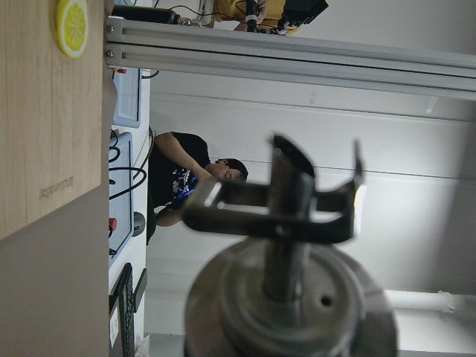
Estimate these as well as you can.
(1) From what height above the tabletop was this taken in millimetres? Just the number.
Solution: 186
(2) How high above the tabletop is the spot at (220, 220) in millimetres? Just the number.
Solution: 187
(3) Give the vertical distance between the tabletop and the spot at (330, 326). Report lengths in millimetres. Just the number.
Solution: 249
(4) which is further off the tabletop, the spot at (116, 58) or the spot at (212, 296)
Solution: spot at (212, 296)
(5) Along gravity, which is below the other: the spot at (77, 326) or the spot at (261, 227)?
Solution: spot at (77, 326)
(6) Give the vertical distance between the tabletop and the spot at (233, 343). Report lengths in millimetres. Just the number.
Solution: 198
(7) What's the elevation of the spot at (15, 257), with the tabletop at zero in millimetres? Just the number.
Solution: 0
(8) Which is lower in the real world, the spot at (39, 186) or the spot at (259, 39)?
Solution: spot at (39, 186)
